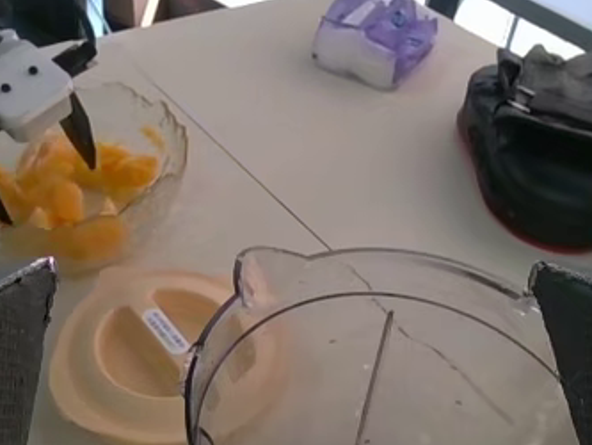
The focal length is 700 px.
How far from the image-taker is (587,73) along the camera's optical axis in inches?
25.00

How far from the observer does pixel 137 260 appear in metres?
0.49

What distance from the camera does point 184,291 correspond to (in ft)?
1.41

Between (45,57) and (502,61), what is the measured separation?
40.8cm

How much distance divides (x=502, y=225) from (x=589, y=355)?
502 millimetres

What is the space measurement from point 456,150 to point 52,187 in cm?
35.6

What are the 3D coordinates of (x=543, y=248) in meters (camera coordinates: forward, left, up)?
(0.560, -0.190, -0.020)

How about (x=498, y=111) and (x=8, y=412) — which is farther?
(x=498, y=111)

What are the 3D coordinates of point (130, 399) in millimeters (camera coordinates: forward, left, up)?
(368, 87, -93)

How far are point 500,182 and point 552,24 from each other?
56.8 centimetres

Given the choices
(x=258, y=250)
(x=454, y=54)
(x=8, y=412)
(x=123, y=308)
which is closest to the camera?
(x=8, y=412)

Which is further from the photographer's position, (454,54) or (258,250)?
(454,54)

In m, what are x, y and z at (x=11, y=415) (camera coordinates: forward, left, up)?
(0.081, 0.033, -0.023)

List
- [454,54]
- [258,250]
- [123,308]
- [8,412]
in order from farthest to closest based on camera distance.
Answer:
[454,54] → [123,308] → [258,250] → [8,412]

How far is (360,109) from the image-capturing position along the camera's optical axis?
68.5 cm

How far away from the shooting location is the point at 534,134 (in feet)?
1.85

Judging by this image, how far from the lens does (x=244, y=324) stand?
224mm

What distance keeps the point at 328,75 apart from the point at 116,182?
0.951 ft

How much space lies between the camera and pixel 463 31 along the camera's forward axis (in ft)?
2.75

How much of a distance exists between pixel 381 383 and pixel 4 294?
0.670 feet

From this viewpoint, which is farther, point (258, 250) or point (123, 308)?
point (123, 308)

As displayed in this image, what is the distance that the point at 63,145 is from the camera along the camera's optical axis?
529mm

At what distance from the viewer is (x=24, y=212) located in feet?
1.58
